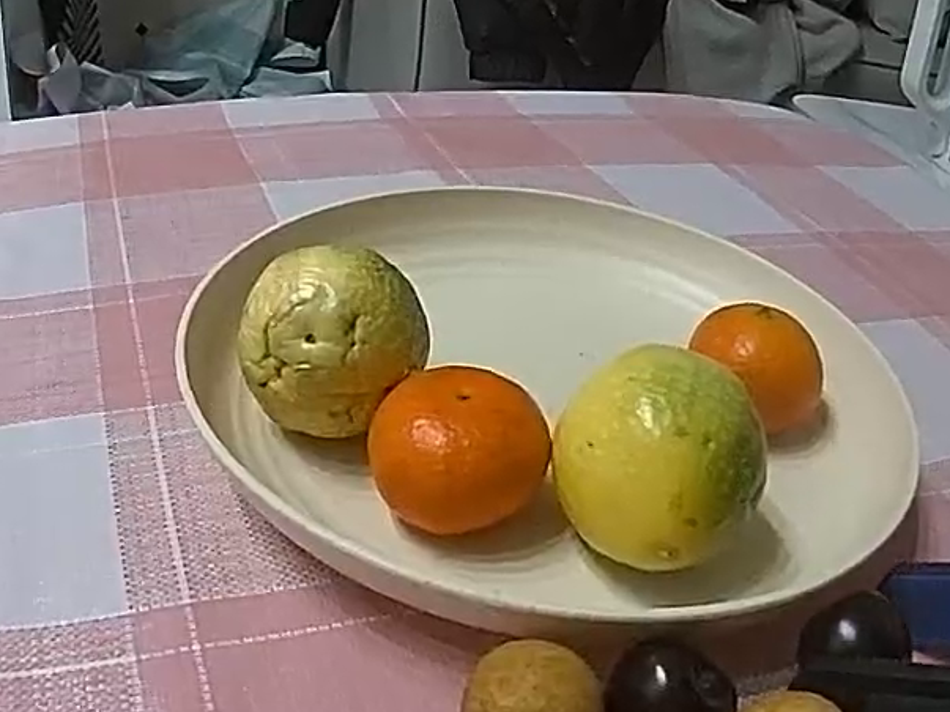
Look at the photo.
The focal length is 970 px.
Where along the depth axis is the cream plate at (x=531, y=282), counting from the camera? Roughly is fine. About 0.38 meters
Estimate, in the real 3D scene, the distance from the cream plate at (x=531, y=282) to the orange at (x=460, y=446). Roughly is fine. About 0.15 meters
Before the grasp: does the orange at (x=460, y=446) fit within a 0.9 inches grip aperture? Nope
